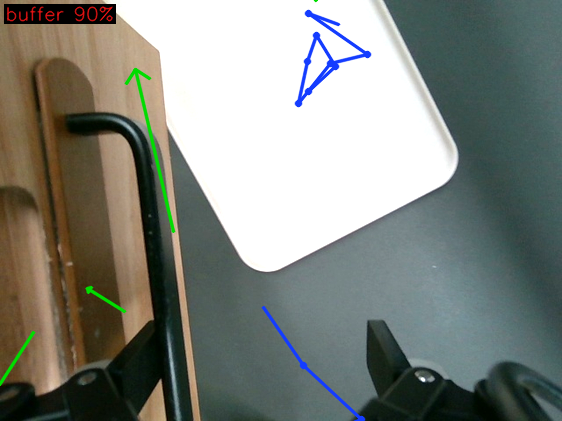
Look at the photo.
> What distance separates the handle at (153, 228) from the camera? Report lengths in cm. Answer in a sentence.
It's roughly 12.8 cm from the lens.
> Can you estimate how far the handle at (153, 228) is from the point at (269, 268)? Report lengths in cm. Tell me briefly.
approx 28.6 cm
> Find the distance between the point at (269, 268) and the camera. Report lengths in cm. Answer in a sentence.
The camera is 40.5 cm from the point at (269, 268).
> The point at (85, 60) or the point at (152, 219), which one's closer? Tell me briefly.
Should be the point at (152, 219).
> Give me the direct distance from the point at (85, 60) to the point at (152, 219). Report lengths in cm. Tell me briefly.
Just about 8.4 cm.
